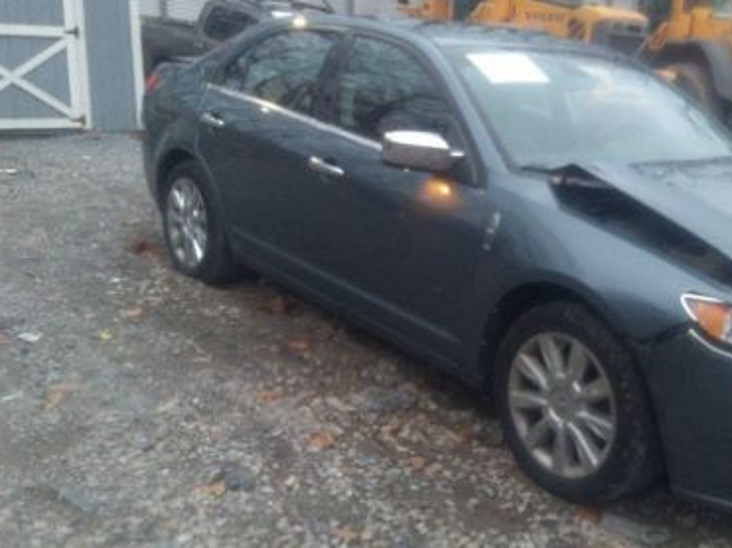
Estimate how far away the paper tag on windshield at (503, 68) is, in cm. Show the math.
Edge pixels: (466, 55), (550, 81)
Physical size ≈ 38.5 cm
Size in pixels = √((550 − 466)² + (81 − 55)²) = 88 px
Focal length ≈ 970 px
Depth = focal length × physical size ÷ size in pixels = 970 × 38.5 ÷ 88 = 424.4 cm
